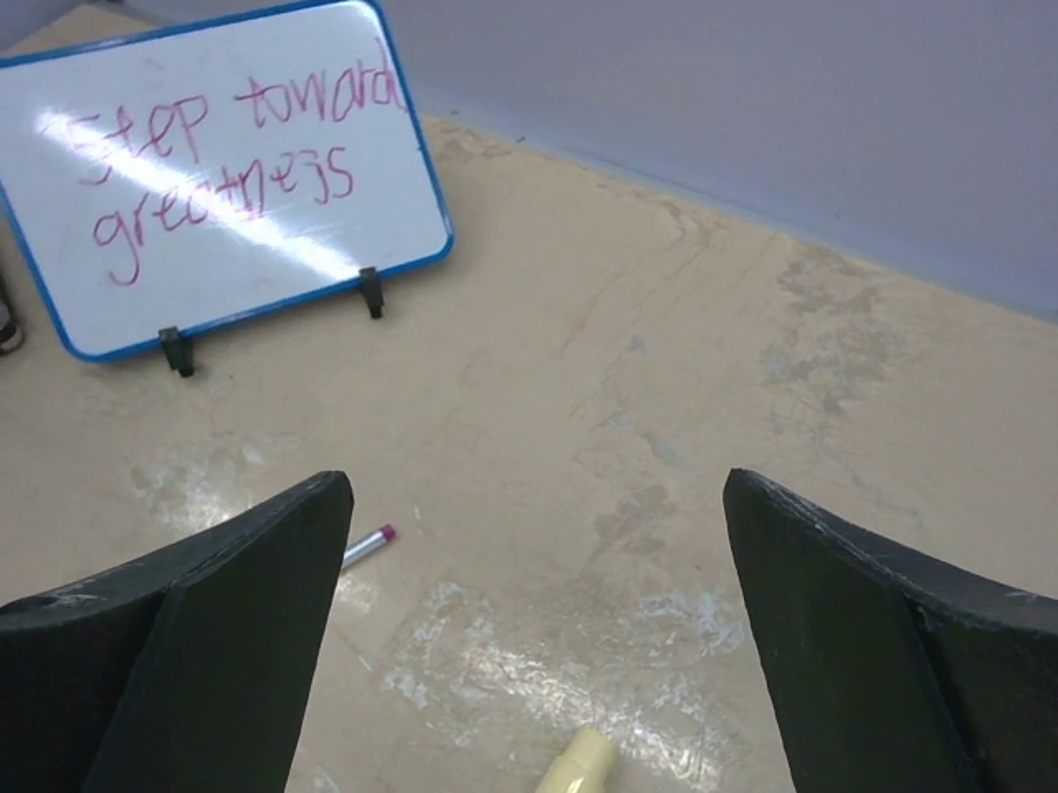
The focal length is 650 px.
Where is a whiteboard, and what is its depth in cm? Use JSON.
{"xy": [207, 174], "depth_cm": 47.9}
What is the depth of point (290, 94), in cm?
48.8
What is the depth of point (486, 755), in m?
0.37
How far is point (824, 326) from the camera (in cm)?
53.6
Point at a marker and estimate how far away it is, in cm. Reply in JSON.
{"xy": [384, 536], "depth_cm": 42.7}
